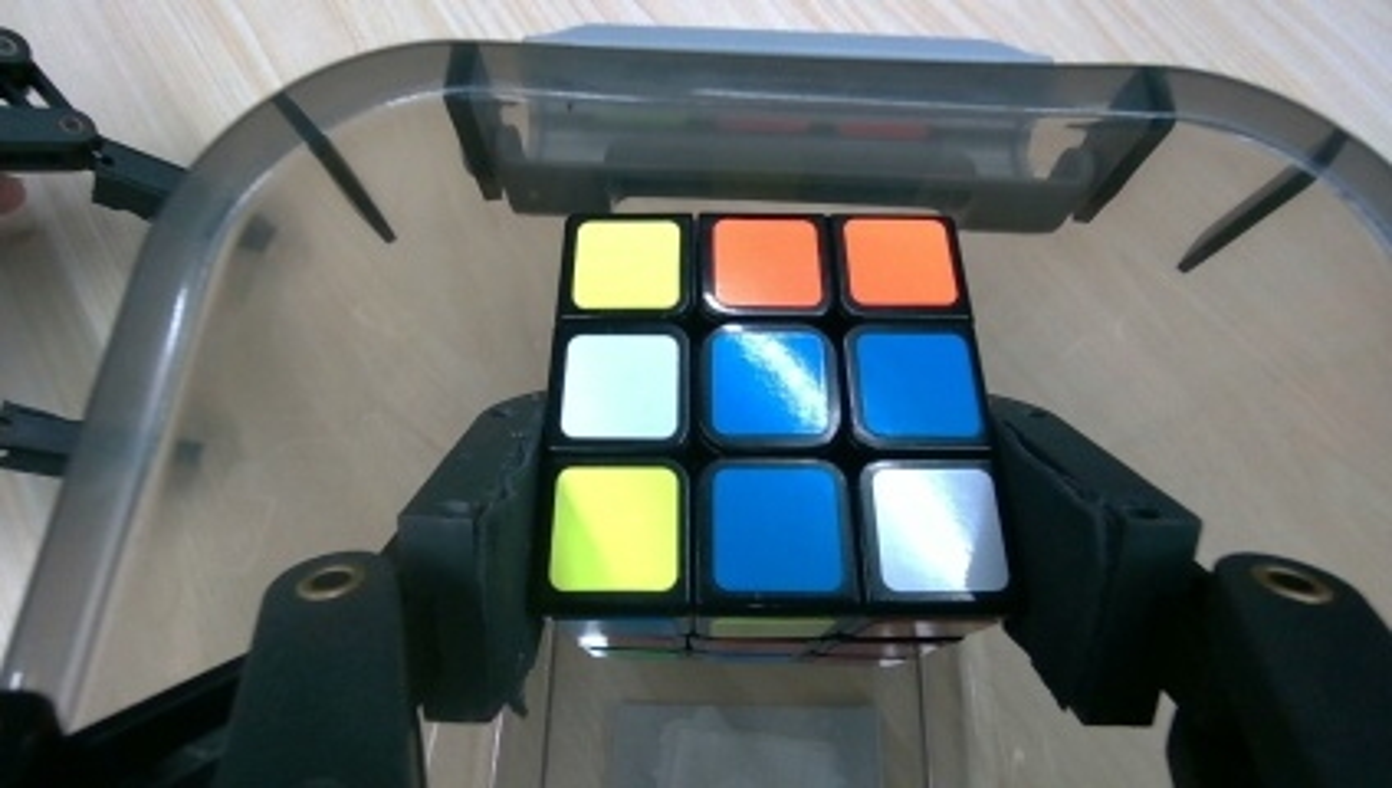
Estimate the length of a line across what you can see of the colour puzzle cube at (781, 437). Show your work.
True size ≈ 5.6 cm
Edges: (546, 433), (989, 441)
Apparent size = √((989 − 546)² + (441 − 433)²) = 443 px
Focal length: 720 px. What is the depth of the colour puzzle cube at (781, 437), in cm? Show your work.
Depth = focal length × true size ÷ apparent size = 720 × 5.6 ÷ 443 = 9.1 cm
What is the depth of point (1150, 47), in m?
0.26
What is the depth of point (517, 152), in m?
0.11
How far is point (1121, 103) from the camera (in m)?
0.10
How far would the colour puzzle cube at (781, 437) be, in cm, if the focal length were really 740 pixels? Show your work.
Depth = focal length × true size ÷ apparent size = 740 × 5.6 ÷ 443 = 9.4 cm
